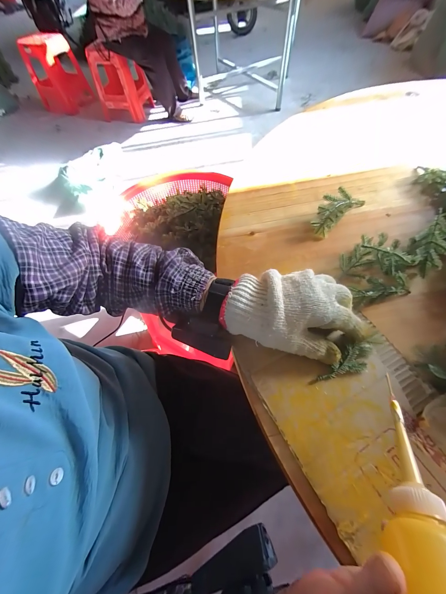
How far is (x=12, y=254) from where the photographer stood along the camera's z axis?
212mm

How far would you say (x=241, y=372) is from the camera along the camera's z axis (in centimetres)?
27.9

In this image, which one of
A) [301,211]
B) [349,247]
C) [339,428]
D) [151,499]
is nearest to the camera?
[339,428]

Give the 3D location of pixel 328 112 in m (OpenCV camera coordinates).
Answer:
(0.628, -1.097, 1.405)

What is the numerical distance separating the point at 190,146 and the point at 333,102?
56.05 inches

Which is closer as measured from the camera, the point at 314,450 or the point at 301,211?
the point at 314,450

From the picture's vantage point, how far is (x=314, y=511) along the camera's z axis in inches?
8.64

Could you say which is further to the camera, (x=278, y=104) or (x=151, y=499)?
(x=278, y=104)

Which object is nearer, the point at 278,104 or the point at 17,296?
the point at 17,296

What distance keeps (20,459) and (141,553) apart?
232mm

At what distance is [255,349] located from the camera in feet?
0.94

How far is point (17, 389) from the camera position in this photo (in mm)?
198

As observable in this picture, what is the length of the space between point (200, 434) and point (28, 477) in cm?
22.5

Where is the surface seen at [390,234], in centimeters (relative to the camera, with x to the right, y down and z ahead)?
(27.0, -10.1, 38.2)

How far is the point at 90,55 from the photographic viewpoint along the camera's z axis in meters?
1.58

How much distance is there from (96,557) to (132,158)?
2.03m

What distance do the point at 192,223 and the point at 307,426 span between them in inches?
18.42

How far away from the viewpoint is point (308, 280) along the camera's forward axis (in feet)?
0.84

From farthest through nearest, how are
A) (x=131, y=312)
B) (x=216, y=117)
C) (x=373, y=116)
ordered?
(x=216, y=117), (x=373, y=116), (x=131, y=312)

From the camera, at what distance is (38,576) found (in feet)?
0.62

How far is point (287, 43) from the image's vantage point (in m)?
1.89

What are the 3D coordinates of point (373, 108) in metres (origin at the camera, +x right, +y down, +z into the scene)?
(0.798, -1.005, 1.258)

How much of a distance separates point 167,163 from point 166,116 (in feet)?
1.80
